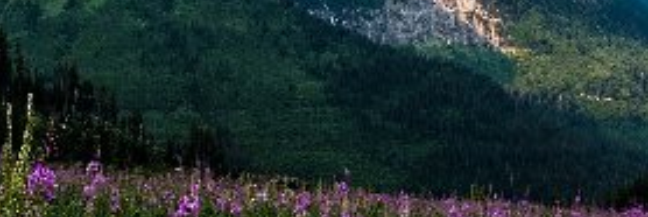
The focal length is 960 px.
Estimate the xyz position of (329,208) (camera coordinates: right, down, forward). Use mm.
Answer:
(112, 2111, 20374)

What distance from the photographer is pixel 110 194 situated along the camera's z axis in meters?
21.2

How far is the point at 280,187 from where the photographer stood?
26.7m

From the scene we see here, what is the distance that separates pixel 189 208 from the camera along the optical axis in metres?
16.6

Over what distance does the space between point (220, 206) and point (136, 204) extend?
6.48 ft

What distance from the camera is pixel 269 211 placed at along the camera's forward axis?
2083cm

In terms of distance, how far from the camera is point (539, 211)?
27762 millimetres

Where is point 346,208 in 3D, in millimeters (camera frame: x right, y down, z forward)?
(437, 2028, 19592)

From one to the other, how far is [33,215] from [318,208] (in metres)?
12.6

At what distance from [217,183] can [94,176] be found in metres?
8.17

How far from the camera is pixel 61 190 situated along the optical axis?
76.6 ft

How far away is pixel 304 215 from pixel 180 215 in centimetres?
283

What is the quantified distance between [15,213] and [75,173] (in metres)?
21.9

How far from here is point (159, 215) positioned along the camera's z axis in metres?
20.1

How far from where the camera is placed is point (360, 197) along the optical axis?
25140mm

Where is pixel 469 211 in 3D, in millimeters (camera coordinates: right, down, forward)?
(3635, 2567, 24445)

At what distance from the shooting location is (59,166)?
33.0m
